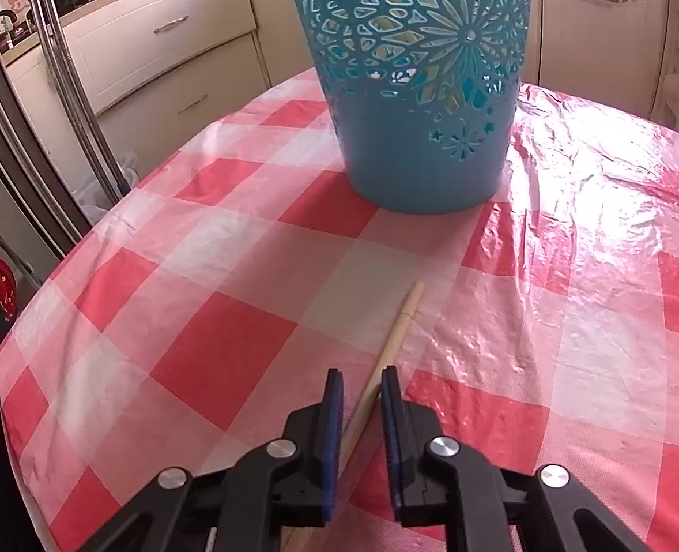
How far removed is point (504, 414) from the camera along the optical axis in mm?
110

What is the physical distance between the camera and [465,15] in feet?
0.33

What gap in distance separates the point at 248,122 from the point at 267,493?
1.109 ft

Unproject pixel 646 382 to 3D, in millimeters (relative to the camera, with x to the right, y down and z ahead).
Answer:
(125, 42, 99)

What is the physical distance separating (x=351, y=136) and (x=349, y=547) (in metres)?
0.18

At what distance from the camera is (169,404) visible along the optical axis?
138 millimetres

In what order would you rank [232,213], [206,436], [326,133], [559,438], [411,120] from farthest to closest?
1. [326,133]
2. [232,213]
3. [411,120]
4. [206,436]
5. [559,438]

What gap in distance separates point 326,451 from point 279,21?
4.961ft

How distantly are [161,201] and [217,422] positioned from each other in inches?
7.87

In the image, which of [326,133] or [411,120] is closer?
[411,120]

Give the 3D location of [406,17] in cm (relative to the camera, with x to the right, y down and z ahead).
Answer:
(2.3, -9.8, 10.6)

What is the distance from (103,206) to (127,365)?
2.439ft

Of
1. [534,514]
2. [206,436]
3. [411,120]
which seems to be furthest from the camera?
[411,120]

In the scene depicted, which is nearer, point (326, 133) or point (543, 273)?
point (543, 273)

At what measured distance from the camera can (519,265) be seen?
0.15m

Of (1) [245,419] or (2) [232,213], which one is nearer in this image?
(1) [245,419]

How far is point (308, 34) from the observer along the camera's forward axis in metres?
0.14

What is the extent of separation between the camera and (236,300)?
0.17 m

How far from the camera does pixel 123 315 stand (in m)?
0.18

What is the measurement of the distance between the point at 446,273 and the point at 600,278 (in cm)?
7.9

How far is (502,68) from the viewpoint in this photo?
0.13 m

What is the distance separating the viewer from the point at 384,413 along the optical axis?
0.318 feet

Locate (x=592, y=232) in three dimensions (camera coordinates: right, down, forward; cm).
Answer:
(13.8, -2.6, 15.8)
